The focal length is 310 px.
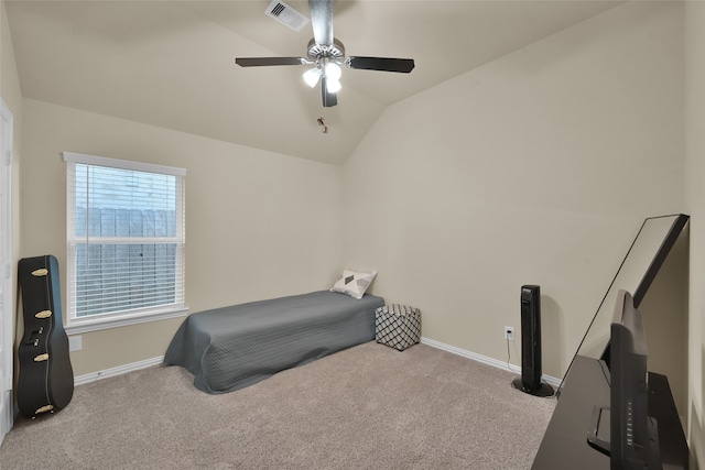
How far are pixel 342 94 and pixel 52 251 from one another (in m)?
2.97

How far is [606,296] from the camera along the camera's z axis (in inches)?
89.4

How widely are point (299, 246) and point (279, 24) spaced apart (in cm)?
245

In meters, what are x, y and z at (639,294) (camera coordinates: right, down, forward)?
(1.73, 0.36, 1.88)

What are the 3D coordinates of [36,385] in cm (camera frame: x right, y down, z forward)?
(-211, 101, 208)

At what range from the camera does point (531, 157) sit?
8.76 feet

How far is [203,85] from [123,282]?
192cm

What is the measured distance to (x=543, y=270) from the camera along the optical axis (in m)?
2.61

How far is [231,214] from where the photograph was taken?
3.50 metres

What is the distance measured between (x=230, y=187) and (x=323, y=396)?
7.79ft

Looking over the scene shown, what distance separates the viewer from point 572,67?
2.44 meters

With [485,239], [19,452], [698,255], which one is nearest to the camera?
[698,255]

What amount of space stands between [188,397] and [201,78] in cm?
265

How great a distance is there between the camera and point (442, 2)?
2.18 m

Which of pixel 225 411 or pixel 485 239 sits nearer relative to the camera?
pixel 225 411

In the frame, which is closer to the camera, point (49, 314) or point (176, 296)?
point (49, 314)

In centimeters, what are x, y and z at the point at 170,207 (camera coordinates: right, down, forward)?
(-181, -27, 310)

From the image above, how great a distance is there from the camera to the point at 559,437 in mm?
1169

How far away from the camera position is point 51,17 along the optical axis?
204 centimetres

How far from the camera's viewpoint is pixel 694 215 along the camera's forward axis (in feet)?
5.36

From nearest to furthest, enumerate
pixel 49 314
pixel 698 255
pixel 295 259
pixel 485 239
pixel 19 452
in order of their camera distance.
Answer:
pixel 698 255 → pixel 19 452 → pixel 49 314 → pixel 485 239 → pixel 295 259

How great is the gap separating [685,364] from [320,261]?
11.4 feet

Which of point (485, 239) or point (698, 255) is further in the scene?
point (485, 239)
